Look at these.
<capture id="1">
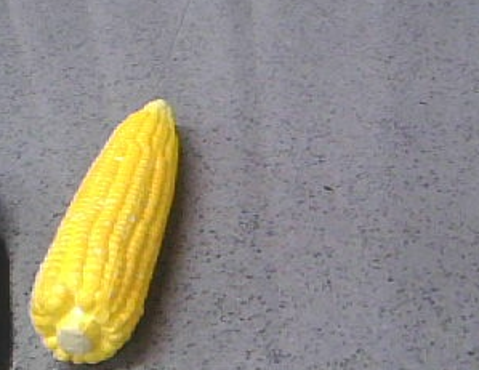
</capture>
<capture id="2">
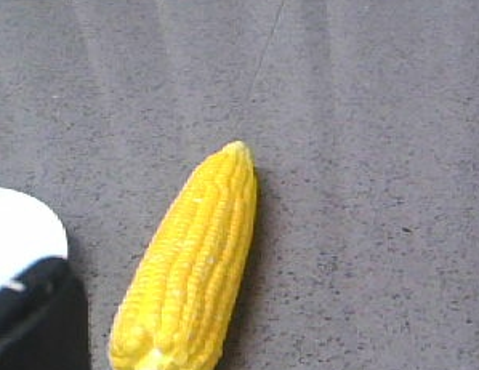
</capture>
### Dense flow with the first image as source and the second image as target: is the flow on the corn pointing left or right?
Right

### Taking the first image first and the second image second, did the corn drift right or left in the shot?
Right

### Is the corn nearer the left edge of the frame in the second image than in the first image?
No

